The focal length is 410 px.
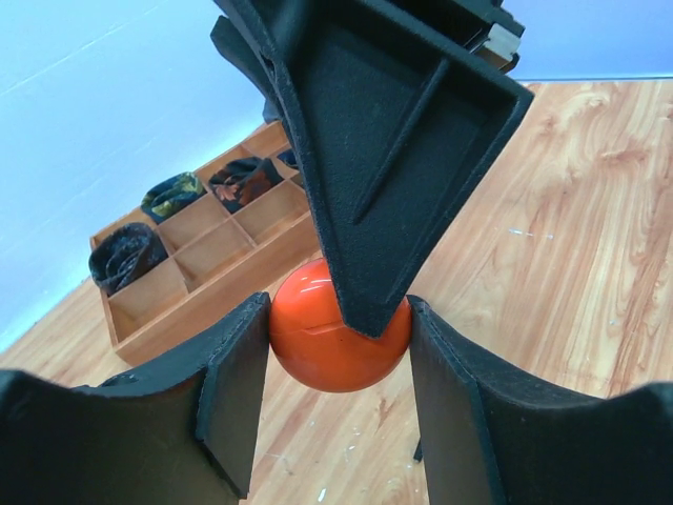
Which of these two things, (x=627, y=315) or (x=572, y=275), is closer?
(x=627, y=315)

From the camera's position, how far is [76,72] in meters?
0.561

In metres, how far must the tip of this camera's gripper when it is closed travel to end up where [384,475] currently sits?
0.198

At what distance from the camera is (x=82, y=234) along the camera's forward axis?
24.13 inches

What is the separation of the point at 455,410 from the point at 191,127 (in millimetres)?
732

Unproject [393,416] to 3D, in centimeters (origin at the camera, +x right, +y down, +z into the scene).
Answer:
(3.9, 12.3, 31.6)

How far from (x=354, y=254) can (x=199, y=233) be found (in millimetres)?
498

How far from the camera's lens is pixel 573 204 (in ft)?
1.323

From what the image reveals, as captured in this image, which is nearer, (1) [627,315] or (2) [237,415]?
(2) [237,415]

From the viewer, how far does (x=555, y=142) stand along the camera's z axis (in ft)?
1.564

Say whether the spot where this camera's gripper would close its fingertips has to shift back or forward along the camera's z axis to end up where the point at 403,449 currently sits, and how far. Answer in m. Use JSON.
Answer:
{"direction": "forward", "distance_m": 0.147}

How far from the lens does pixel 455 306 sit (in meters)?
0.366

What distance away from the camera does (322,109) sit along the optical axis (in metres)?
0.110

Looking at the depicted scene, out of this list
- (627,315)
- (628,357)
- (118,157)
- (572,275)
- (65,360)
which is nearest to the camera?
(628,357)

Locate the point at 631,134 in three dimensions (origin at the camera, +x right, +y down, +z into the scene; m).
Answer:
(0.317, -0.134, 0.446)

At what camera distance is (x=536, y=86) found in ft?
1.876

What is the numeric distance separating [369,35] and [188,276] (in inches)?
17.21

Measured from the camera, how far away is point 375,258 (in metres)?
0.119

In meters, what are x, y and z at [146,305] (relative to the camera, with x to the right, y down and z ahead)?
(-0.234, 0.059, 0.487)

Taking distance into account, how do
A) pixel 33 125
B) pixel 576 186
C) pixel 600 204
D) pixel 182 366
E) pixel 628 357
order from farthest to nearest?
pixel 33 125 → pixel 576 186 → pixel 600 204 → pixel 628 357 → pixel 182 366

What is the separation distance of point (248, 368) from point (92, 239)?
562 mm

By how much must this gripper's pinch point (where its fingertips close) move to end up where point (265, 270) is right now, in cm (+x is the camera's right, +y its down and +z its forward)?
(-8.4, -0.2, 30.1)

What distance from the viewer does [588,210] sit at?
0.392 meters

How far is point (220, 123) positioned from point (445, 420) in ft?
2.477

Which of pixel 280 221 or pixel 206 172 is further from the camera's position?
pixel 206 172

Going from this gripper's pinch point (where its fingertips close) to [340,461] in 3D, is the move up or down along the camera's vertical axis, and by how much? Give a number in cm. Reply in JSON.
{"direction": "down", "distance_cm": 13.5}

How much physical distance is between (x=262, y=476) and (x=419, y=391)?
24.2 cm
